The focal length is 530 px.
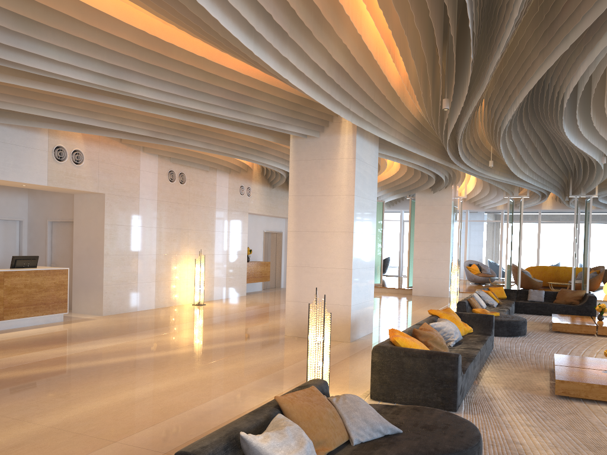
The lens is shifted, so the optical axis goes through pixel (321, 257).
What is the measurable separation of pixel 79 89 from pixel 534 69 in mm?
5633

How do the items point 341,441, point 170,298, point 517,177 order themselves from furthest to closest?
1. point 517,177
2. point 170,298
3. point 341,441

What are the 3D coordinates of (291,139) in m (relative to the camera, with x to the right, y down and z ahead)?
(-0.53, -2.10, 9.33)

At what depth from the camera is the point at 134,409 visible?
5085mm

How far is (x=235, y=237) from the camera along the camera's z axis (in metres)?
15.8

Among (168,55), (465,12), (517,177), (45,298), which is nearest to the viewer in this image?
(168,55)

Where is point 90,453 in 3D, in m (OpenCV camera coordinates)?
(-1.76, 1.49, 4.00)

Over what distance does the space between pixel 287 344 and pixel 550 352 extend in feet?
14.0

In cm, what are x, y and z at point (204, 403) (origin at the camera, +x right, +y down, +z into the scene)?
(-119, 148, 532)

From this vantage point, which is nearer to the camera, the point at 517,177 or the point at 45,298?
the point at 45,298

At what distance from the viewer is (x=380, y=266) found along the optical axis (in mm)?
19828

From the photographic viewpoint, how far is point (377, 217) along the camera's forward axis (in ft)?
64.5

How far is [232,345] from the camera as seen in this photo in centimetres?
837

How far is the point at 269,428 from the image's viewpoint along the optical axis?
3053 millimetres

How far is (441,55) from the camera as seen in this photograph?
6068mm

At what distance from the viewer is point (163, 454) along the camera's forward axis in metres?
4.02

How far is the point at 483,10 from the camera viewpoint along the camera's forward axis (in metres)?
4.82

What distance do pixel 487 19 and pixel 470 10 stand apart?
1.08 meters

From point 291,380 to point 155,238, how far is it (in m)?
7.47

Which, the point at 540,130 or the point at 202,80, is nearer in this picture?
the point at 202,80

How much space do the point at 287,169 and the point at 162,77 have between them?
6851mm

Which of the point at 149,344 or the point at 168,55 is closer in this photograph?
the point at 168,55

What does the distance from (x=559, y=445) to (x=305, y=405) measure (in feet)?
7.91
